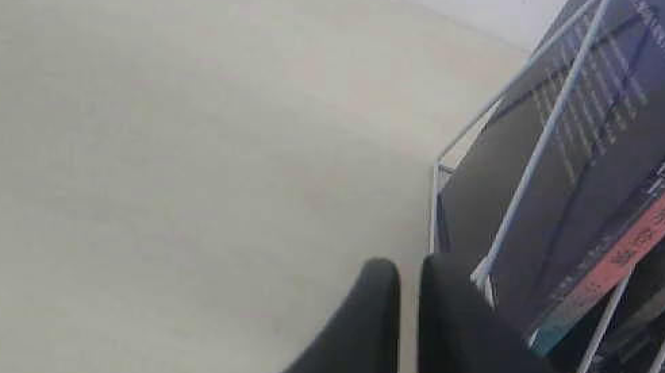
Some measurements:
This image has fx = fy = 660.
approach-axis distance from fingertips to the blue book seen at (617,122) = 0.166 m
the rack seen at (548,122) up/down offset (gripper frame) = 0.028 m down
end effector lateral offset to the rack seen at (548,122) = 0.067 m right
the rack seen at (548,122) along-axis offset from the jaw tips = 0.215 m
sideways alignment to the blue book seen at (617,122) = 0.085 m right
